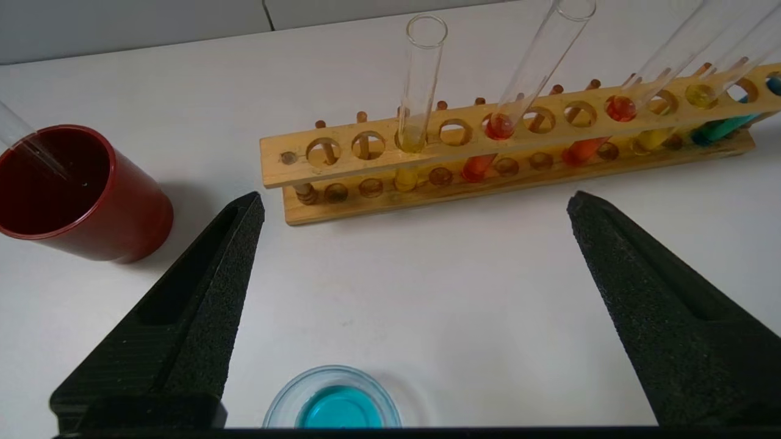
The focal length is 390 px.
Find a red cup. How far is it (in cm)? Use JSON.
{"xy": [73, 192], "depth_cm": 30.4}
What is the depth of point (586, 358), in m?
0.297
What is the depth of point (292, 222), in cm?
32.8
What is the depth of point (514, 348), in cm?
30.0
